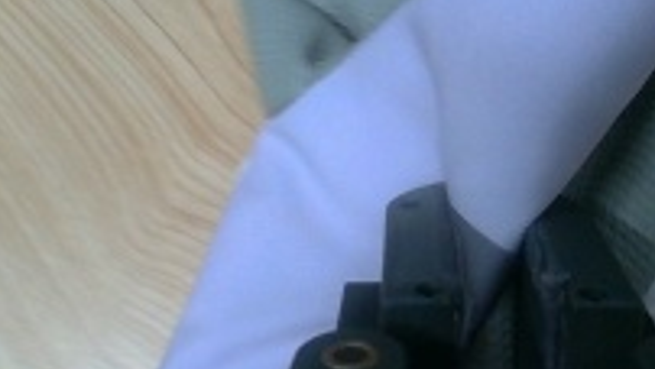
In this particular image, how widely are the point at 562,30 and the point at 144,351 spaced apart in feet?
0.365

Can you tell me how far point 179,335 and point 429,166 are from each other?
5.0cm

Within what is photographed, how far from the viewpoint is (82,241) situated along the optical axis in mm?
166

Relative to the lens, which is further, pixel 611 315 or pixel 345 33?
pixel 345 33

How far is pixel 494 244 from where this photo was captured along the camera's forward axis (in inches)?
3.30

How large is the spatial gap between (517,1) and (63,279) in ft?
0.408

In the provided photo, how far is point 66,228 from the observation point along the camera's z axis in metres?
0.169

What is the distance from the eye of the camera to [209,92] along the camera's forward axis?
16.9 cm

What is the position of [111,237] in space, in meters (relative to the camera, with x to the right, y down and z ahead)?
(-0.048, 0.012, 0.163)

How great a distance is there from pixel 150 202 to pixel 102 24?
0.054 m

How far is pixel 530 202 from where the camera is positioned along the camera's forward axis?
8.1cm

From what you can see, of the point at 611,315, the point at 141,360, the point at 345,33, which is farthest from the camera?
the point at 141,360

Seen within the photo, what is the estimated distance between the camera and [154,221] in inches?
6.35

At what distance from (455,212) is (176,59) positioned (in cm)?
10.9

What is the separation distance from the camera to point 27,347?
0.160 m

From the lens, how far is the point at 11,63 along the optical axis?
194 mm

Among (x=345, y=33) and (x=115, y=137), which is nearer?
(x=345, y=33)

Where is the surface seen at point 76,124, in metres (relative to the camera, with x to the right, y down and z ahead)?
(-0.060, -0.014, 0.179)

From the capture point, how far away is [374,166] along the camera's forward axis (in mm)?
97

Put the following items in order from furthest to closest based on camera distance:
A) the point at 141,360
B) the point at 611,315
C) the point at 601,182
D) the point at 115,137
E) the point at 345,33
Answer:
the point at 115,137
the point at 141,360
the point at 345,33
the point at 601,182
the point at 611,315

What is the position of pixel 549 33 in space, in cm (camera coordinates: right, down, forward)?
(2.5, -1.7, 7.6)

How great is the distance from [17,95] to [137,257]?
0.061m
